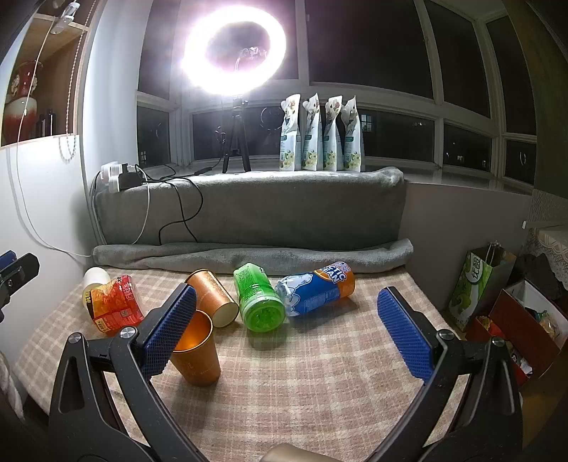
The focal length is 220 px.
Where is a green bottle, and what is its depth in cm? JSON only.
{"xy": [259, 299], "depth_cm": 28.1}
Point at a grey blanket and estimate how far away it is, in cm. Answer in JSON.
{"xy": [249, 210], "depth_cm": 45.6}
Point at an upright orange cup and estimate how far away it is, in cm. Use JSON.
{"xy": [199, 359], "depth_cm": 18.1}
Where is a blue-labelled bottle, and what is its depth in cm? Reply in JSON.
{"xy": [316, 291], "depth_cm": 31.6}
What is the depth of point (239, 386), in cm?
20.6
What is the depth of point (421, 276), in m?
0.511
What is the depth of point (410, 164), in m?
1.149
